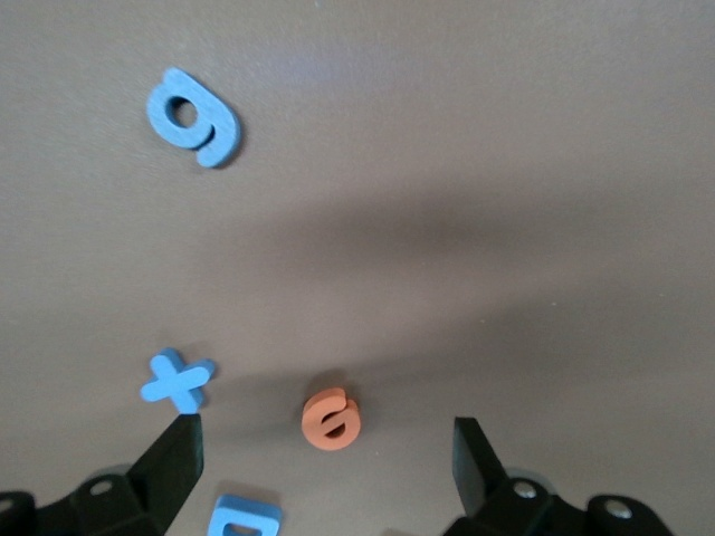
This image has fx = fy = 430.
my fingertips and the blue plus at pixel column 177, row 380: how far apart? [inches] Roughly is fine. Leave out the unit.
=> 3
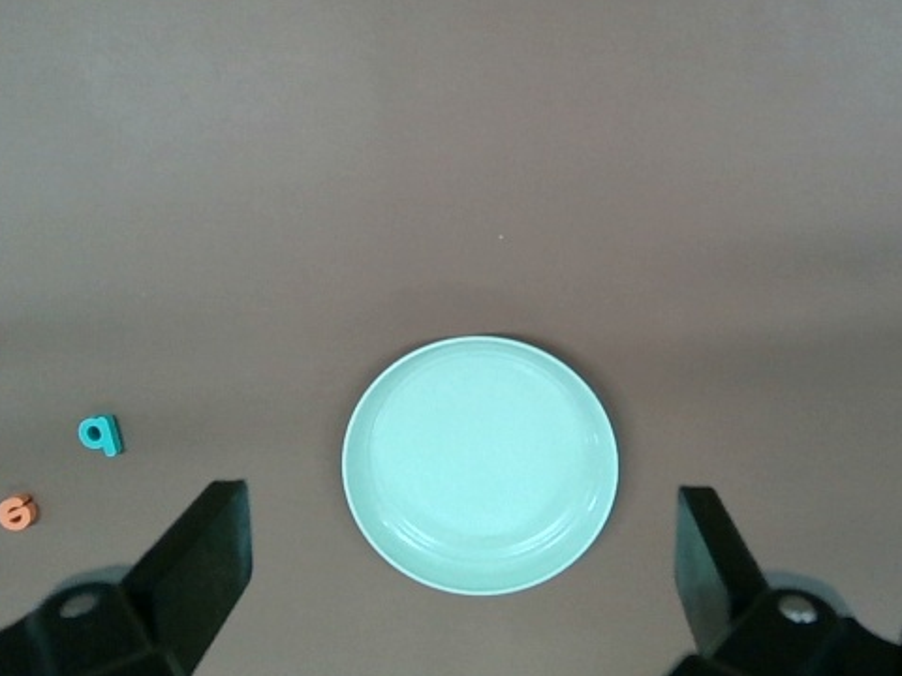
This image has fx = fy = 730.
my fingertips and the green plate at pixel column 482, row 449: how far apart? [inches] Roughly is fine. Leave out the unit.
=> 15
